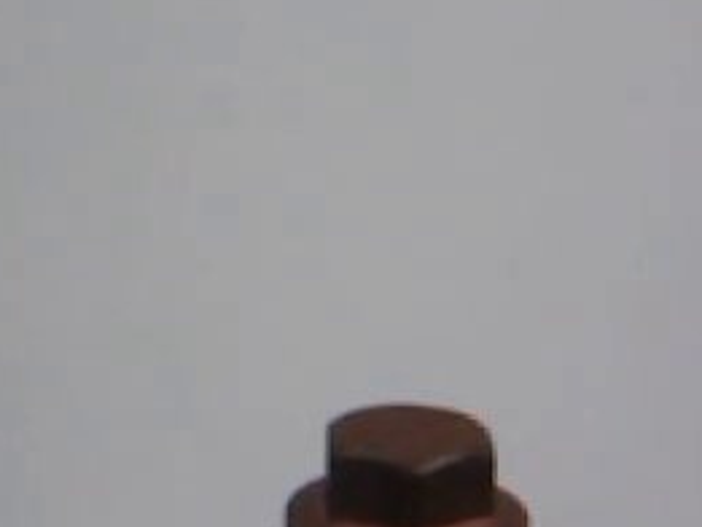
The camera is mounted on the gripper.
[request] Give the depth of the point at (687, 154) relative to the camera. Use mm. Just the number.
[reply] 628
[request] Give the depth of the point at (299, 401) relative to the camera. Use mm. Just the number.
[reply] 709
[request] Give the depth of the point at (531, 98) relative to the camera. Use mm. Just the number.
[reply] 655
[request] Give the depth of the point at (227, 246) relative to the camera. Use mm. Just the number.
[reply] 719
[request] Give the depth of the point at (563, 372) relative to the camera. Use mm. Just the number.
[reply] 654
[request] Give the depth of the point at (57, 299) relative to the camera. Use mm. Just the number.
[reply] 756
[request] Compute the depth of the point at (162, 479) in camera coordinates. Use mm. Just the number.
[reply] 741
